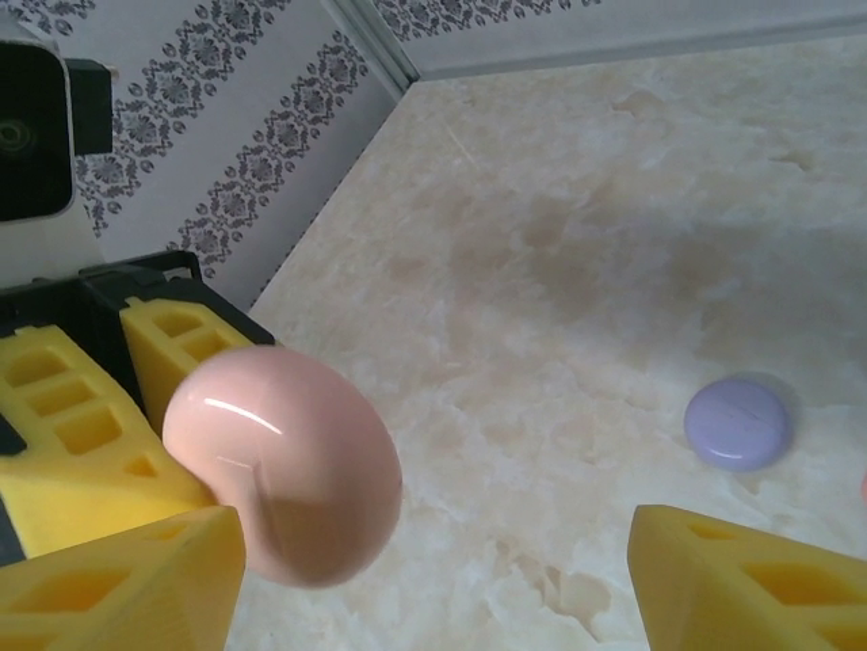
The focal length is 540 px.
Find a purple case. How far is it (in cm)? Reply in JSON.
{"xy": [738, 423], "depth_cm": 27.1}
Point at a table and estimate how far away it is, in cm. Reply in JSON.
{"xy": [569, 204], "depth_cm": 44.7}
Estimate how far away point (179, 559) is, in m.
0.073
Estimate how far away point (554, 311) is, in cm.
39.9
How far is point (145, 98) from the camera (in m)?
0.595
